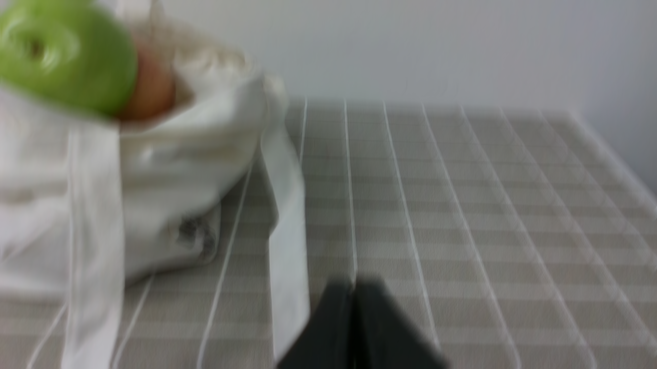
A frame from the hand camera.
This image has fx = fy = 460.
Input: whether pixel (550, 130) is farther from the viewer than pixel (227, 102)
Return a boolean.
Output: true
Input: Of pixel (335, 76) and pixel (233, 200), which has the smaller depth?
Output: Pixel (233, 200), by the look of it.
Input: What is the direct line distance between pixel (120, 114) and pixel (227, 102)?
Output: Close to 8.0 cm.
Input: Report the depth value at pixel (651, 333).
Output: I'd say 29.7 cm.
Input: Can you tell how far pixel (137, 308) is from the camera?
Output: Its depth is about 27.9 cm.
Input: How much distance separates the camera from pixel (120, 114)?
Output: About 30.3 cm from the camera.
